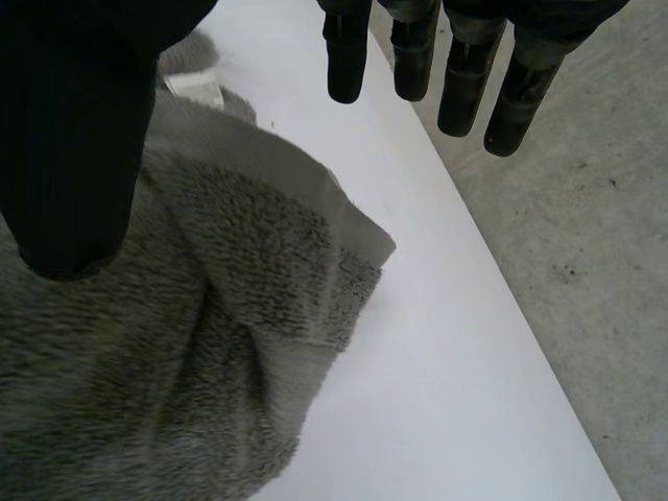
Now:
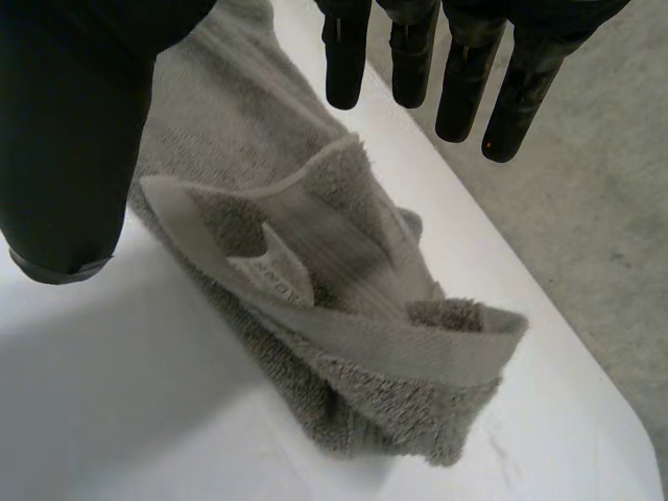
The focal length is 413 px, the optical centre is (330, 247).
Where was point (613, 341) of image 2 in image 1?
out of view
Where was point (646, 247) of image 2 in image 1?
out of view
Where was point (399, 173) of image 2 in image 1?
[433, 261]
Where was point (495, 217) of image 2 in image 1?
[544, 340]
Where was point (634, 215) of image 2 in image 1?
out of view
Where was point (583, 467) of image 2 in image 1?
out of view
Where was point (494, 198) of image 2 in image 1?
[546, 317]
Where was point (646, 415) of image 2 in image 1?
out of view
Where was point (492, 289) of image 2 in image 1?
[523, 433]
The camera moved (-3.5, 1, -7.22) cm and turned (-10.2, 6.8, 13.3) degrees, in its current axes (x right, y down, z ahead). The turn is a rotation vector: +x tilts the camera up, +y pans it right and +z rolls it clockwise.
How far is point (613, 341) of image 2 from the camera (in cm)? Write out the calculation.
In image 1: out of view, so can't triangulate
Depth ≈ 58.5 cm
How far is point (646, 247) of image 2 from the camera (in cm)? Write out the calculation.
In image 1: out of view, so can't triangulate
Depth ≈ 54.1 cm
